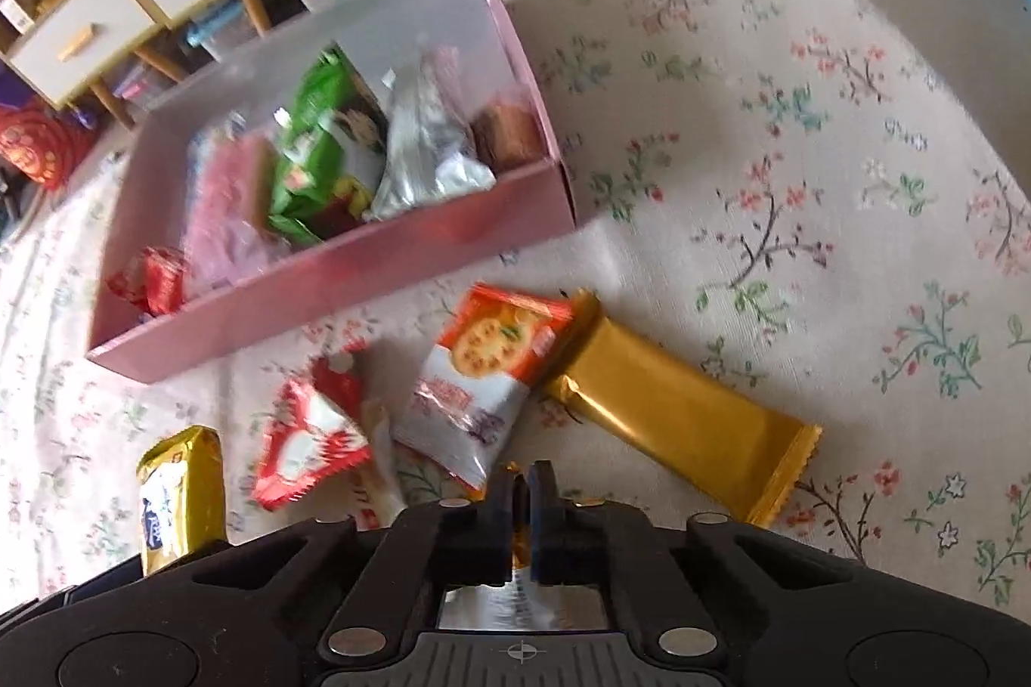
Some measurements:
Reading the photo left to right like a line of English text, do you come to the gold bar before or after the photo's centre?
after
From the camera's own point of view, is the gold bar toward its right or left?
right
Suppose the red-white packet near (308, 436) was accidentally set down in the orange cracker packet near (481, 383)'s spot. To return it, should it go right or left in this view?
left
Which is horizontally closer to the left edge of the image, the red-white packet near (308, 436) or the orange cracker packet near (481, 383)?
the red-white packet
